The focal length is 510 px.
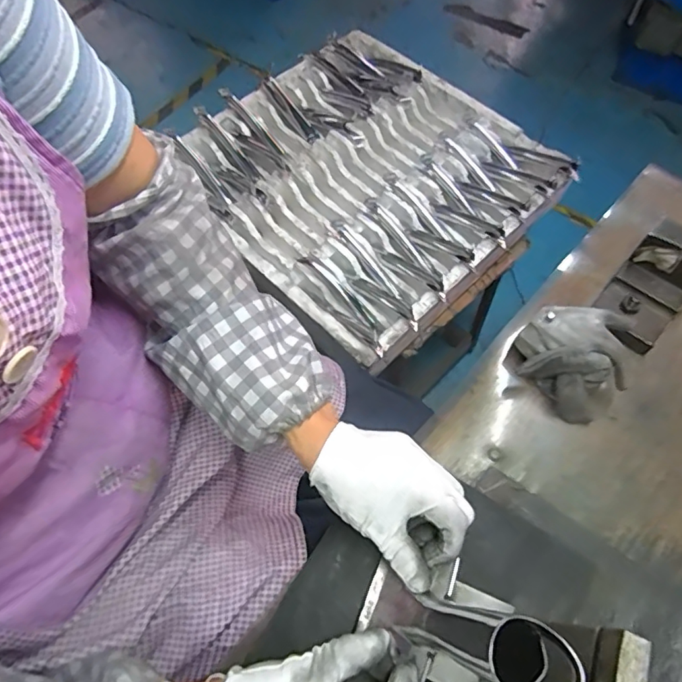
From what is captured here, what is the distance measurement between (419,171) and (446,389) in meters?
0.681

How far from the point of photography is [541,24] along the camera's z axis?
2.240 m

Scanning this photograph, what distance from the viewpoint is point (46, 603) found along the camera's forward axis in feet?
1.202

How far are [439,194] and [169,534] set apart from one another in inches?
27.07

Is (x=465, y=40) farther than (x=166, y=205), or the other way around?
(x=465, y=40)

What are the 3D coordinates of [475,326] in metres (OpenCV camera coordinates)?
(0.361, -0.041, 1.365)

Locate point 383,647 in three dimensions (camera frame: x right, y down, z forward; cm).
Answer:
(2.8, 19.9, 33.4)

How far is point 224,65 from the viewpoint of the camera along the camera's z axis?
1957 mm

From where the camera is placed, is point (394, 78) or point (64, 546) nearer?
point (64, 546)

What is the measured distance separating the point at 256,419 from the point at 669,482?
13.60 inches

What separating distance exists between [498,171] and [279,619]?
32.07 inches

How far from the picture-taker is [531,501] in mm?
414

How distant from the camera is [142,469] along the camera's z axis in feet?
1.363

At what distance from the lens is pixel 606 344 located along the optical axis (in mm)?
417

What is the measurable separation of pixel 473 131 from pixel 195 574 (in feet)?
2.787

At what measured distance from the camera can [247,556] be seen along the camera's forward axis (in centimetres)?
44.7

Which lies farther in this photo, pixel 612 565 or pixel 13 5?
pixel 612 565

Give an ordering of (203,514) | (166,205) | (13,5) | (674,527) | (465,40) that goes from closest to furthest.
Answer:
(13,5), (166,205), (674,527), (203,514), (465,40)

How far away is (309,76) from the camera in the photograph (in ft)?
3.274

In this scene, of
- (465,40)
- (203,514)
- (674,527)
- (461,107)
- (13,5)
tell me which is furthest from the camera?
(465,40)

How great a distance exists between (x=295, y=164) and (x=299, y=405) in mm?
627

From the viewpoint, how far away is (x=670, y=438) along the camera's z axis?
17.37 inches

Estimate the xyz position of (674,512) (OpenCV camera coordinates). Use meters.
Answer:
(0.271, 0.139, 0.416)
